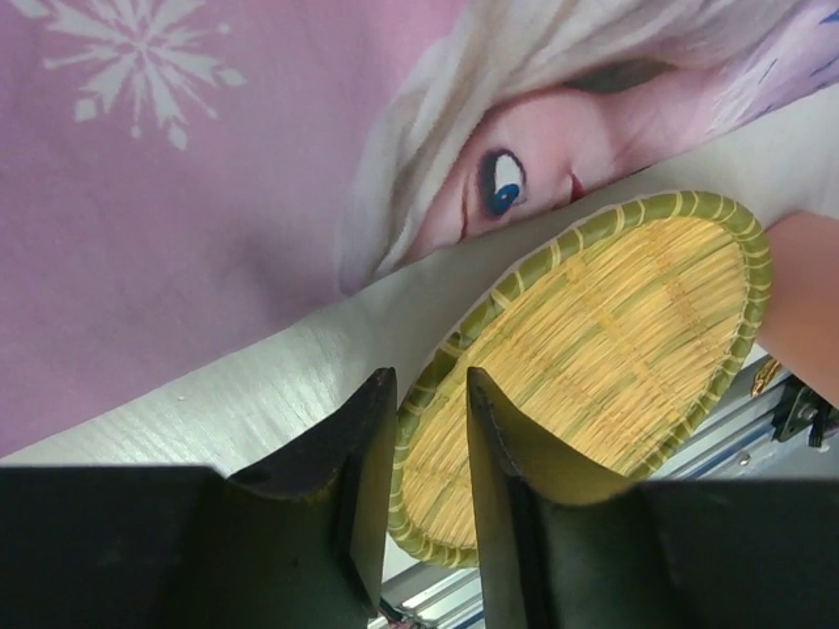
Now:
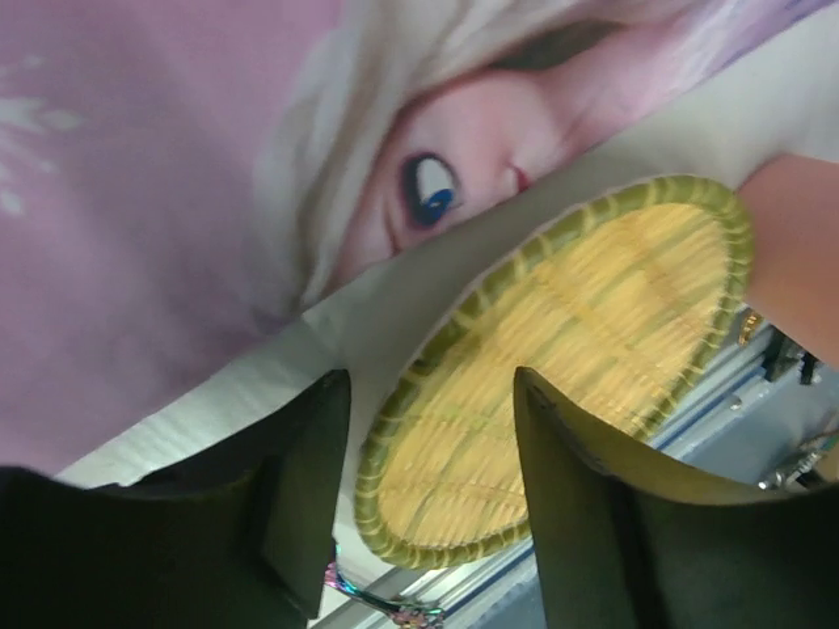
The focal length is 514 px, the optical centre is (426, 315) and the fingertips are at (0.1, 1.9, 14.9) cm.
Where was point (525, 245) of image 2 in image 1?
[561, 236]
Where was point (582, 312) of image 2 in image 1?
[606, 320]
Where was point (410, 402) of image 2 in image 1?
[445, 376]
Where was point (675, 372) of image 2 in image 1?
[692, 398]
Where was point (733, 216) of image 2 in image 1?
[752, 239]
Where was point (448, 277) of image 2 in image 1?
[498, 261]
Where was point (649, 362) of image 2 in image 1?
[667, 383]
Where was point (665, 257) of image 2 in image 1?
[687, 275]
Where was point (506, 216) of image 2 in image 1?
[557, 217]
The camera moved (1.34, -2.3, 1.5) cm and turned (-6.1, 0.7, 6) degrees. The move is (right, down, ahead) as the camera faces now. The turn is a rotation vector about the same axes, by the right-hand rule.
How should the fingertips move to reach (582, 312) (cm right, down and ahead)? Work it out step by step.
Same point in image 1: (606, 320)
Lens distortion: small
Without the rotation = (606, 320) rotated by (6.1, -0.7, -6) degrees = (597, 247)
Shift in y = 247 - 312 = -65 px
Pixels from centre = 247 - 315 = -68 px
Depth = (focal length * move down - pixels from centre * move ahead) / shift = (514 * (-2.3) - (-68) * 1.5) / (-65) = (-1182.2 - (-102)) / (-65) = -1080.2 / (-65) = 16.6 cm
Right of the camera = (x - centre x) * depth / focal length = (582 - 426) * 16.6 / 514 = 5.0 cm
Down from the camera = (y - centre y) * depth / focal length = (312 - 315) * 16.6 / 514 = -0.1 cm
Offset = (right, down, depth) - fingertips = (5.0, -0.1, 16.6) - (0.1, 1.9, 14.9) = (4.9, -2.0, 1.7) cm
Would the fingertips close on that exact spot? no
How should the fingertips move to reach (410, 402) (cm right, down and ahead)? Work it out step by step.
Same point in image 1: (445, 376)
Lens distortion: small
Without the rotation = (445, 376) rotated by (6.1, -0.7, -6) degrees = (442, 319)
Shift in y = 319 - 402 = -83 px
Pixels from centre = 319 - 315 = 4 px
Depth = (focal length * move down - pixels from centre * move ahead) / shift = (514 * (-2.3) - 4 * 1.5) / (-83) = (-1182.2 - 6) / (-83) = -1188.2 / (-83) = 14.3 cm
Right of the camera = (x - centre x) * depth / focal length = (410 - 426) * 14.3 / 514 = -0.4 cm
Down from the camera = (y - centre y) * depth / focal length = (402 - 315) * 14.3 / 514 = 2.4 cm
Offset = (right, down, depth) - fingertips = (-0.4, 2.4, 14.3) - (0.1, 1.9, 14.9) = (-0.5, 0.5, -0.6) cm
Would the fingertips close on that exact spot? yes
